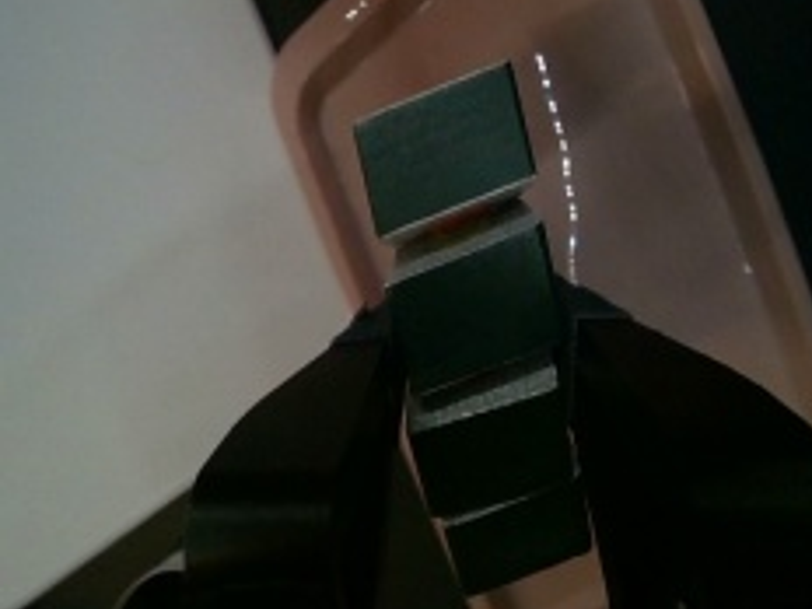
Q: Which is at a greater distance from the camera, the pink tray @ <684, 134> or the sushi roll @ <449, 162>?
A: The pink tray.
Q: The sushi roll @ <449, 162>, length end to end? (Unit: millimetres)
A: 32mm.
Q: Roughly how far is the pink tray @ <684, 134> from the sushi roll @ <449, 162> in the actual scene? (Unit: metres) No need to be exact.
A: 0.13m.
